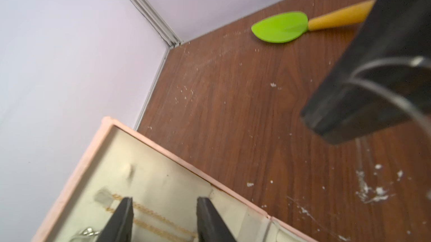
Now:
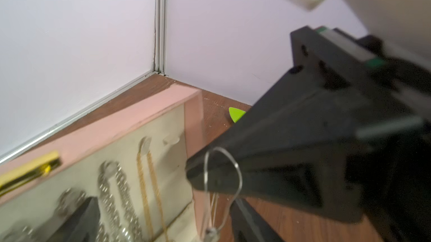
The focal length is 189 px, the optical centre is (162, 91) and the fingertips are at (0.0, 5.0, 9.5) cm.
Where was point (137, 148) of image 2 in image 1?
[97, 204]
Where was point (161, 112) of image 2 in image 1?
[90, 163]
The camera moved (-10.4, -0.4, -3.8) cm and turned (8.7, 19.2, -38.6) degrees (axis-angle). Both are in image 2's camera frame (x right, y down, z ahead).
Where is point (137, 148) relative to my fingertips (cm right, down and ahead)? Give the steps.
Match in image 1: (97, 204)
Lens distortion: small
With the camera's turn undone = (97, 204) rotated by (-8.7, -19.2, 38.6) degrees = (-95, 165)
Shift in x = -95 - 137 = -232 px
Pixels from centre = -95 - 162 = -257 px
Depth = (focal length * move right - pixels from centre * move ahead) / shift = (189 * (-10.4) - (-257) * (-3.8)) / (-232) = (-1965.6 - 976.6) / (-232) = -2942.2 / (-232) = 12.7 cm
Right of the camera ≈ -1.7 cm
Down from the camera ≈ 3.5 cm
Offset = (right, down, depth) - fingertips = (-1.7, 3.5, 12.7) - (0.0, 5.0, 9.5) = (-1.7, -1.5, 3.2) cm
Between the fingers? no
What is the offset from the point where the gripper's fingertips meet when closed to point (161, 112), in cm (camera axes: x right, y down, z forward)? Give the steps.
Match in image 1: (90, 163)
Lens distortion: small
With the camera's turn undone = (90, 163) rotated by (-8.7, -19.2, 38.6) degrees = (-54, 112)
Shift in x = -54 - 161 = -215 px
Pixels from centre = -54 - 162 = -216 px
Depth = (focal length * move right - pixels from centre * move ahead) / shift = (189 * (-10.4) - (-216) * (-3.8)) / (-215) = (-1965.6 - 820.8) / (-215) = -2786.4 / (-215) = 13.0 cm
Right of the camera ≈ 0.0 cm
Down from the camera ≈ 1.3 cm
Offset = (right, down, depth) - fingertips = (0.0, 1.3, 13.0) - (0.0, 5.0, 9.5) = (0.0, -3.7, 3.5) cm
Between the fingers? no
